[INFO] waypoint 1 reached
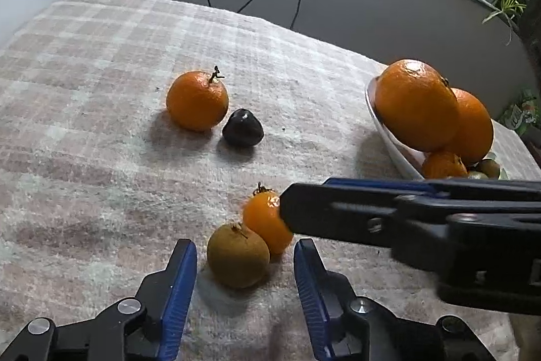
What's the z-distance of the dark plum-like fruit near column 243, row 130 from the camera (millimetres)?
181 mm
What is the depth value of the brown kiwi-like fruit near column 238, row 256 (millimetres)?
117 mm
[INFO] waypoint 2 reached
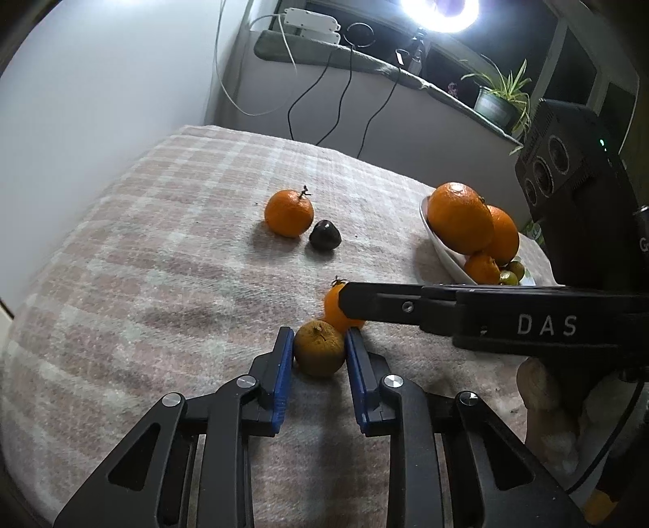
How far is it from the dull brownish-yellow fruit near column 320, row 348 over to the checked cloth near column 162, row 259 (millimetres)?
113 mm
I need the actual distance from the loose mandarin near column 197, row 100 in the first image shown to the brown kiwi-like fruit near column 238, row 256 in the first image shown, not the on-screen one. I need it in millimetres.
92 mm
